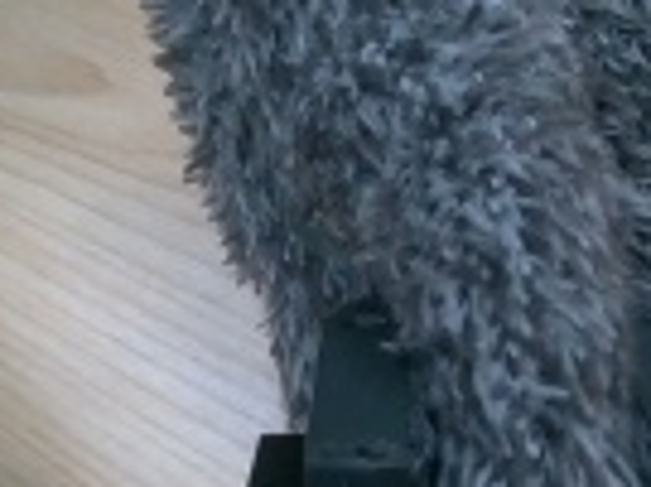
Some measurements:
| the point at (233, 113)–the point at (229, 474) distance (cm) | 7.4 |
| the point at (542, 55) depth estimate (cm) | 9.4 |
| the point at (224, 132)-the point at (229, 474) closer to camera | point at (224, 132) |
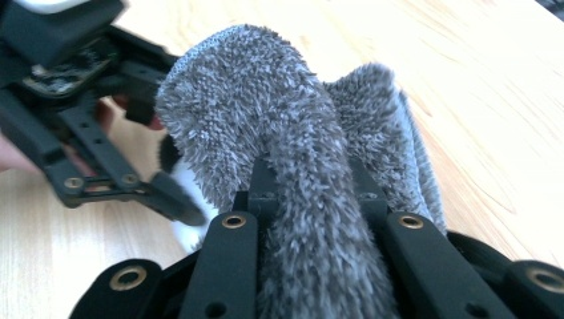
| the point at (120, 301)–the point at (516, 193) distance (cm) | 27.0 |
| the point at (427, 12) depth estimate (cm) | 30.8 |
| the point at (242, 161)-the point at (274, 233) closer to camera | point at (274, 233) |
